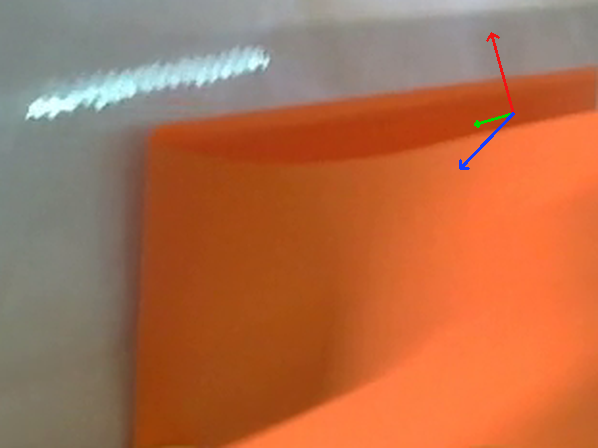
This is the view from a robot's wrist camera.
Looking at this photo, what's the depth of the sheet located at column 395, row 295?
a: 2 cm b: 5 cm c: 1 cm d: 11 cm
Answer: d: 11 cm
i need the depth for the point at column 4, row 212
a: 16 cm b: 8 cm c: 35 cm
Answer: b: 8 cm
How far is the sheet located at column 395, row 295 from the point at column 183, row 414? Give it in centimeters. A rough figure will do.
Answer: 4 cm
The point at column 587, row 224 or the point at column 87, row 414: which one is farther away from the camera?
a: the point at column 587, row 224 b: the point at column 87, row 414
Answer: a: the point at column 587, row 224
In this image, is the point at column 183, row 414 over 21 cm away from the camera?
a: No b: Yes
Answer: a: No
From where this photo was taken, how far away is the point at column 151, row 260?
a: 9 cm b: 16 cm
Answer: a: 9 cm
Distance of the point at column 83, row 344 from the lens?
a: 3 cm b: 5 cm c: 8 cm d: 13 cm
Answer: c: 8 cm
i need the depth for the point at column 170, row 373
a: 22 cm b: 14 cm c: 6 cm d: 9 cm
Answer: d: 9 cm
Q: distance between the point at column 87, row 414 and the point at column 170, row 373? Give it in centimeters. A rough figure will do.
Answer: 1 cm
